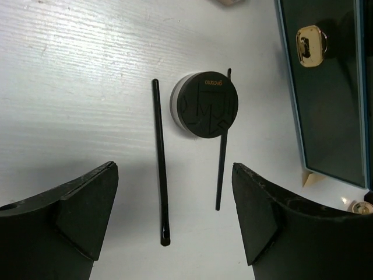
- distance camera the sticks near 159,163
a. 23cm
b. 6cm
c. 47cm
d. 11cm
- a
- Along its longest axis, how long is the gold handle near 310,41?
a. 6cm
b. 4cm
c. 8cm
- b
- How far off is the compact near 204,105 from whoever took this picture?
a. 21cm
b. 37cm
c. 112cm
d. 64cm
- a
